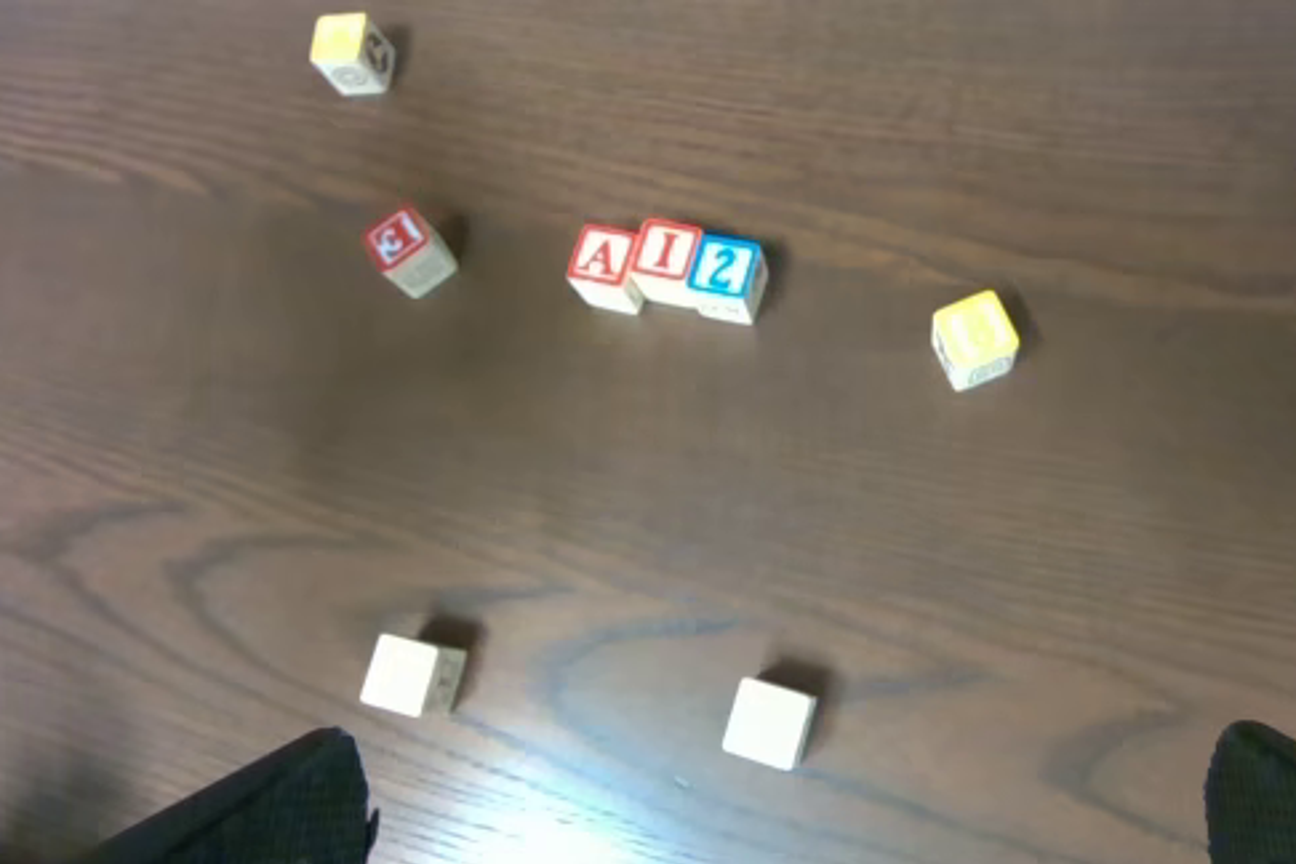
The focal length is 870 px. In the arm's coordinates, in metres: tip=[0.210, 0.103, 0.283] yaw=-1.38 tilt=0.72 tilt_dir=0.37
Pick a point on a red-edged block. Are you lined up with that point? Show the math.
Red-edged block: at (601, 265)
Where the gripper would land, going straight down: (882, 743)
Error right in the image ~ -0.128 m
Error up in the image ~ 0.221 m
Image right, in the arm's axes = (cos(yaw), sin(yaw)) = (cos(-1.38), sin(-1.38)) = (0.190, -0.982)
Image up, in the arm's axes = (-sin(yaw), cos(yaw)) = (0.982, 0.190)
Move = error right * image right + error up * image up = -0.128 * (0.190, -0.982) + 0.221 * (0.982, 0.190) = (0.193, 0.168) m
Goal = tip + move = (0.210, 0.103) + (0.193, 0.168) = (0.403, 0.271) m
Distance to move = sqrt(0.193**2 + 0.168**2) = 0.256 m
Lined up (within 0.02 m)? 0.256 >= 0.02, so no
